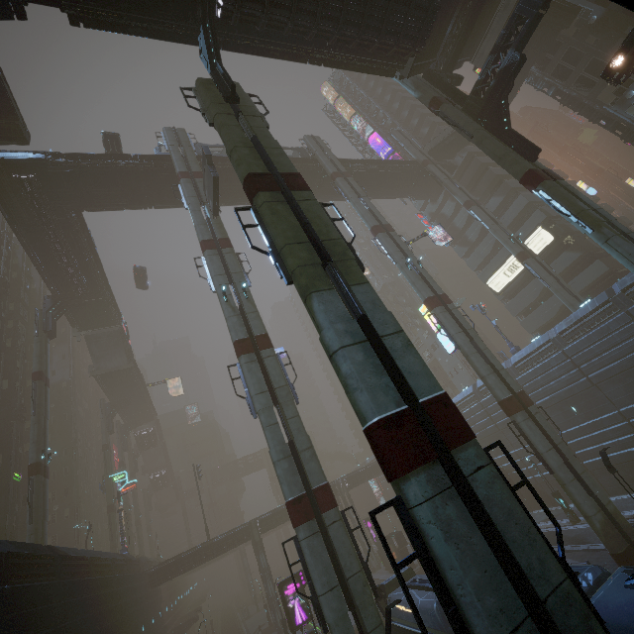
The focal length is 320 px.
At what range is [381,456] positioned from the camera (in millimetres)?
6344

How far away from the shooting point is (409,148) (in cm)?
4384

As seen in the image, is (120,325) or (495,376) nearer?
(495,376)

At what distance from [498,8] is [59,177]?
40129 mm

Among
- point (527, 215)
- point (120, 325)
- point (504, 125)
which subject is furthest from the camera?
point (120, 325)

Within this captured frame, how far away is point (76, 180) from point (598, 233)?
38409 millimetres

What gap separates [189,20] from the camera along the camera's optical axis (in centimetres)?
1455

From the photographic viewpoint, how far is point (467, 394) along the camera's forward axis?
40469mm

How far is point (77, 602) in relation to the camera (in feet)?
59.4

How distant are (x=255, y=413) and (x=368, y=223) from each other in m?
21.1

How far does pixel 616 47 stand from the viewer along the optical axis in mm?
31203

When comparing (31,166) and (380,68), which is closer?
(380,68)

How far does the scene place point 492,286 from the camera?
45.8 m

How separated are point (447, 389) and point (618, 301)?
41.8 meters

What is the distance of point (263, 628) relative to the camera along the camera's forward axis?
4344cm

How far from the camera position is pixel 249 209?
1028 cm

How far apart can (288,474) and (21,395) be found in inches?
1658

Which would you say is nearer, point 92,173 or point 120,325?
point 92,173

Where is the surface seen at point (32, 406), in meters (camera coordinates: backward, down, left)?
(-29.39, 8.31, 26.41)

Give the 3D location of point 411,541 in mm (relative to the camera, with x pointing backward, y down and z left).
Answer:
(-5660, 4006, -1689)

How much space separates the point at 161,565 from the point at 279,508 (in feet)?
49.0

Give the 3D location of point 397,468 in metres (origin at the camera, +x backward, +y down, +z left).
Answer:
(-6.08, 2.90, -1.55)

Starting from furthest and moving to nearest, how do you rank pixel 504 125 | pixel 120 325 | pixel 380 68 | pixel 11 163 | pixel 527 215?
pixel 120 325 > pixel 527 215 > pixel 11 163 > pixel 380 68 > pixel 504 125
